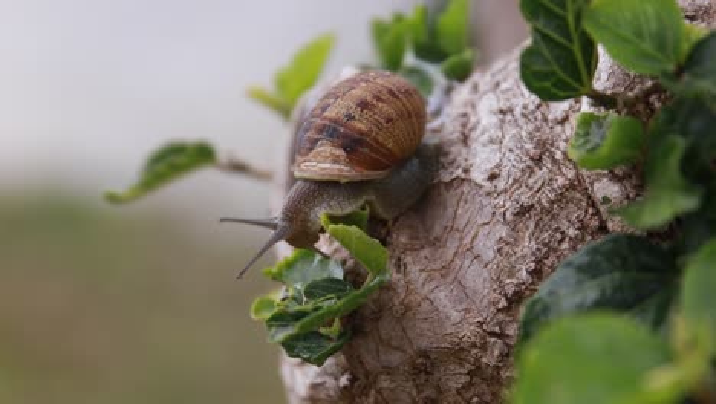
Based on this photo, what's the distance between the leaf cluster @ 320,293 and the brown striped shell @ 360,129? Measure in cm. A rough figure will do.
4
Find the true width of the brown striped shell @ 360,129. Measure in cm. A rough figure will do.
2
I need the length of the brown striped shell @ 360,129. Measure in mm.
31
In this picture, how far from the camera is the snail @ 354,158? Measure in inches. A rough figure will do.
12
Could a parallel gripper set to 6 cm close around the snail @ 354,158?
Yes.
